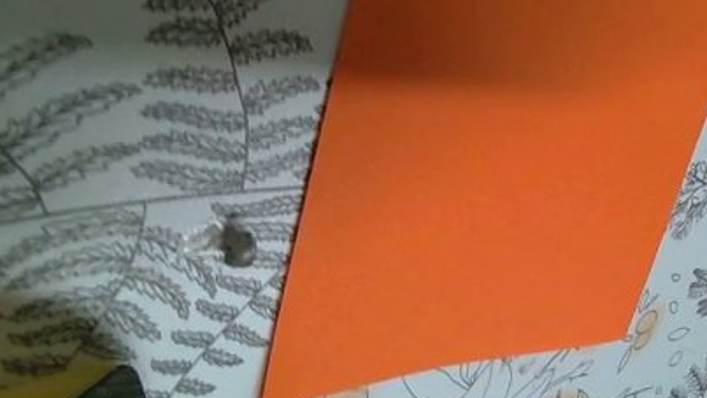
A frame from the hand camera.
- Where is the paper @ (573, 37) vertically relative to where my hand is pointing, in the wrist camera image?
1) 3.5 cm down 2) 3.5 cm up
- 2
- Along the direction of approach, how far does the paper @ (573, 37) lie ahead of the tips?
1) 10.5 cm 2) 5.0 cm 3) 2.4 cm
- 2
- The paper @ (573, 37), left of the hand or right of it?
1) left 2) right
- 2
